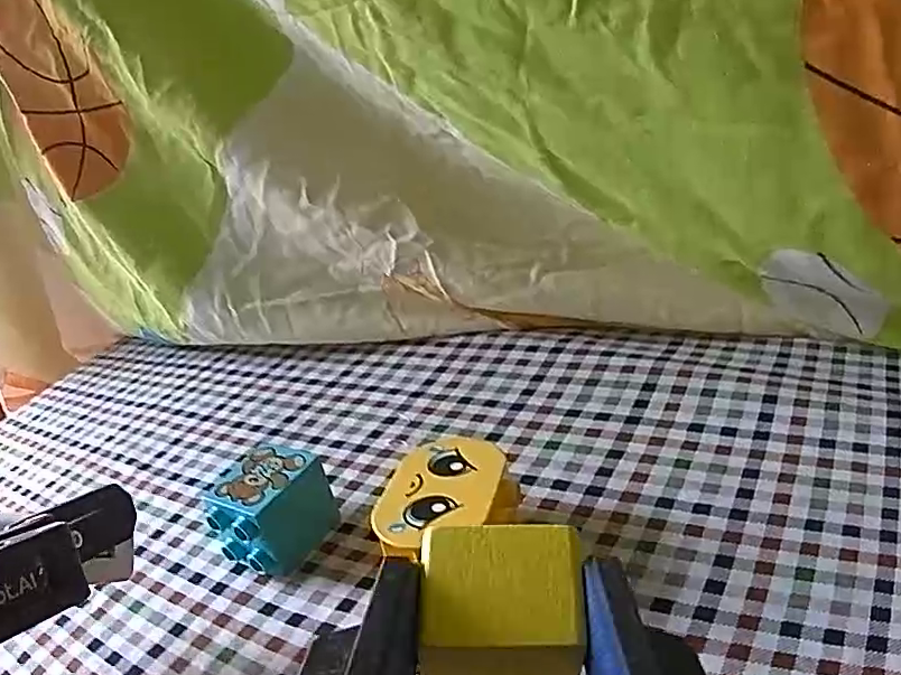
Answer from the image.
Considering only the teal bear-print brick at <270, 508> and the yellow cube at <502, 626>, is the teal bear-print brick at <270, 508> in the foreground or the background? the background
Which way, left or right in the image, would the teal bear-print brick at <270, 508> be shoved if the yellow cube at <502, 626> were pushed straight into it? left
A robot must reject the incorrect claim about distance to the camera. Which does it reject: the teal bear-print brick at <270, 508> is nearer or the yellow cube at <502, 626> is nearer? the teal bear-print brick is nearer
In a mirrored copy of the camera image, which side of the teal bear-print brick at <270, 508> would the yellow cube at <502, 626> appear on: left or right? left
